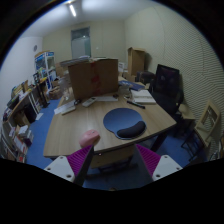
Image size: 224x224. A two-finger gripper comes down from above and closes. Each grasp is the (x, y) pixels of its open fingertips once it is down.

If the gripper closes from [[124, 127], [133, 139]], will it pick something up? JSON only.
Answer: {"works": true}

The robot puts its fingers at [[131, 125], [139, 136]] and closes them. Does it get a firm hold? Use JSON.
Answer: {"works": true}

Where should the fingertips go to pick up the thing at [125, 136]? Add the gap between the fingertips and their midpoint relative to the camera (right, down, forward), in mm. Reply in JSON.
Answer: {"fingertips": [[129, 125], [140, 136]], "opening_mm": 87, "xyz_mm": [114, 97, 424]}

